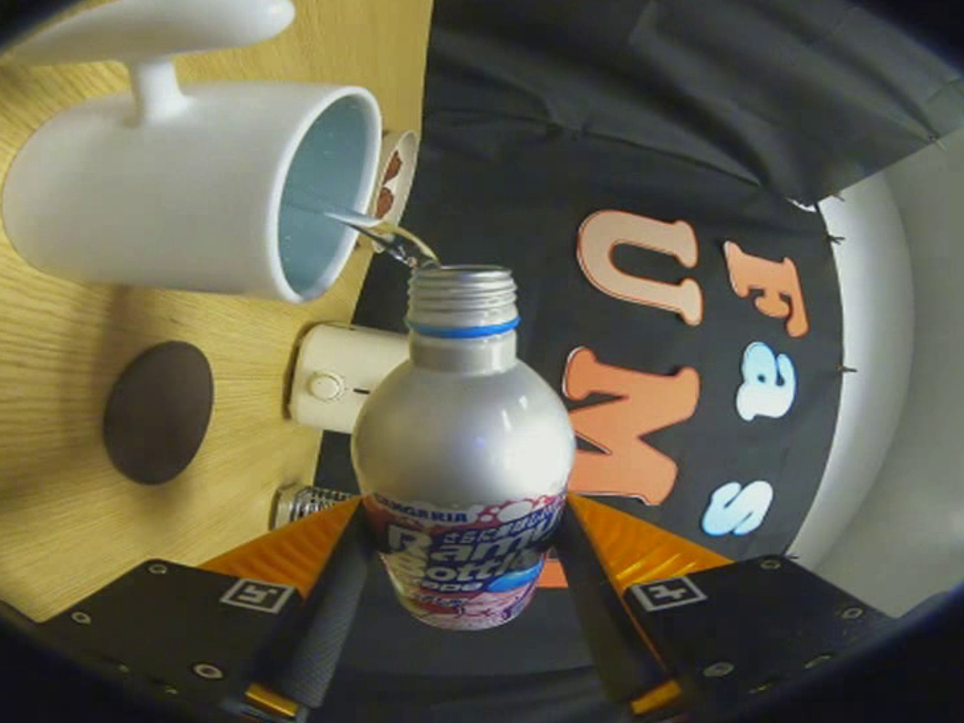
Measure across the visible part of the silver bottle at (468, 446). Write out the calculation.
True size ~ 6.0 cm
Edges: (352, 446), (574, 446)
Size in the image = 574 - 352 = 222 px
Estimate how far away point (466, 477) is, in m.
0.100
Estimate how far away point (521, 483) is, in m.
0.103
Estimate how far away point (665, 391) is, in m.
0.681
